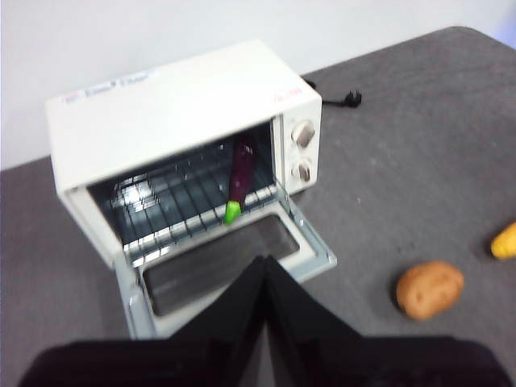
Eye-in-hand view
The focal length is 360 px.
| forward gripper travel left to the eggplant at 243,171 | 42.5 centimetres |
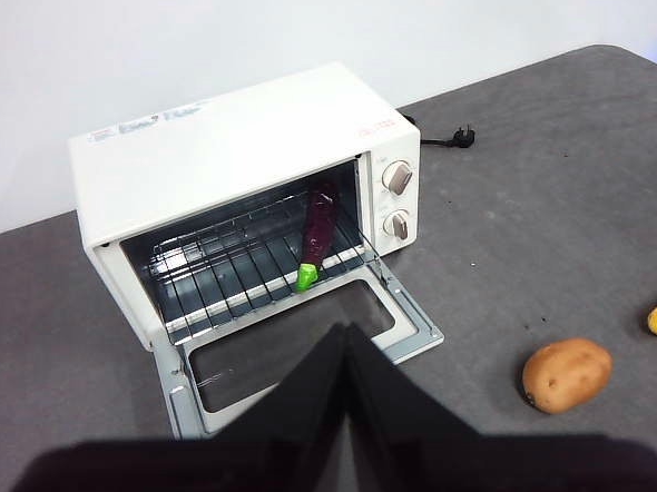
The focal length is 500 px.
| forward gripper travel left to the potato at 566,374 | 31.1 centimetres |
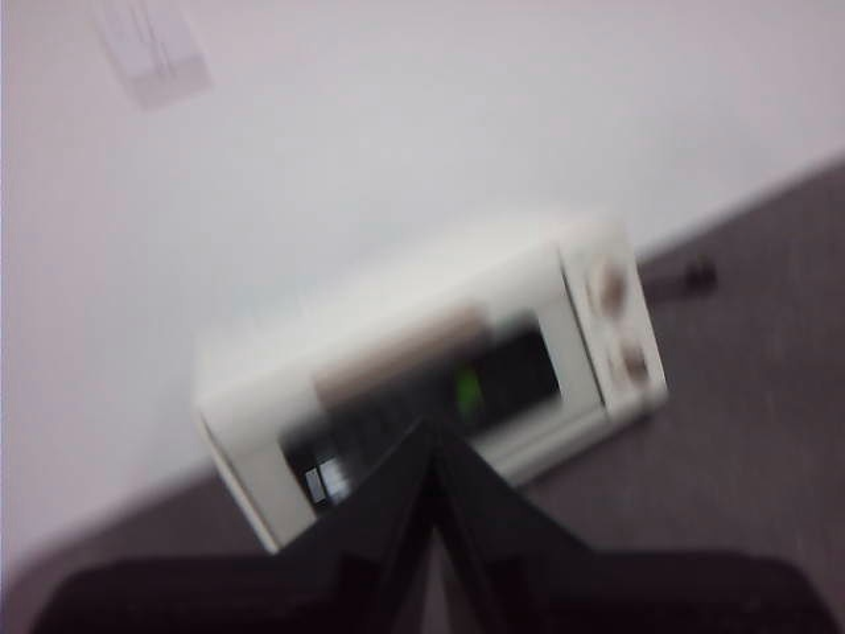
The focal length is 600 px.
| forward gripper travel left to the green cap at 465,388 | 32.4 centimetres |
